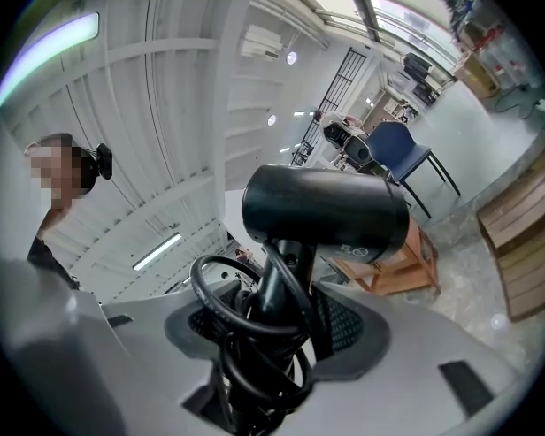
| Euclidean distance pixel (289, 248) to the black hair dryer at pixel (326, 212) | 4.0 cm. |
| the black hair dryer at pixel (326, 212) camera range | 9.6 cm. |
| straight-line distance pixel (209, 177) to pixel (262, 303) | 244.7 cm. |
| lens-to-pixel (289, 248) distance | 10.4 cm. |
